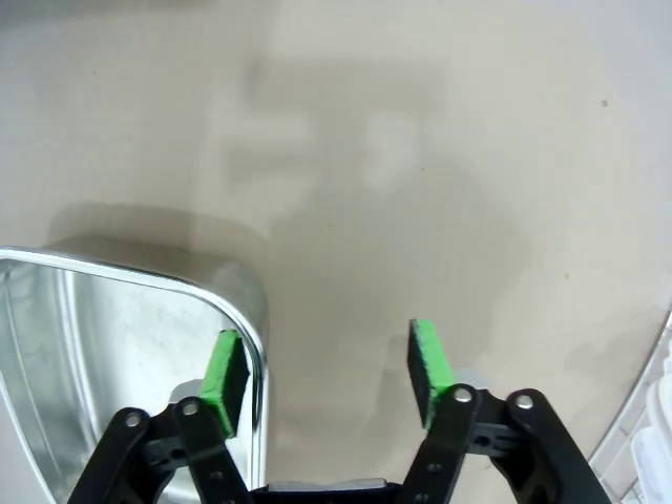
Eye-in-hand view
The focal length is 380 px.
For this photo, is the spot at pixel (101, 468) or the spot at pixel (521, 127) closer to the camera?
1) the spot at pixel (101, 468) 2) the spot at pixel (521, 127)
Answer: 1)
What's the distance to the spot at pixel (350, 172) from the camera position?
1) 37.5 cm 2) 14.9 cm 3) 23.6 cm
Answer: 2)
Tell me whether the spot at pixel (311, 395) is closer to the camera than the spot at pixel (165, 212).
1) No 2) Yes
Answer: 1)
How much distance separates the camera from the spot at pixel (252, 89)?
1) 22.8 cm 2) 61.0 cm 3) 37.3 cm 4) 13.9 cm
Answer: 4)
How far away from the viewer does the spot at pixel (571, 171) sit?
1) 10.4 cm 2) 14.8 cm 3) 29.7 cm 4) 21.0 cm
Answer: 2)
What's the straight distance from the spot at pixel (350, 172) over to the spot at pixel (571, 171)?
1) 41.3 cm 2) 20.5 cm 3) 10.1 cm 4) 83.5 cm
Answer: 3)
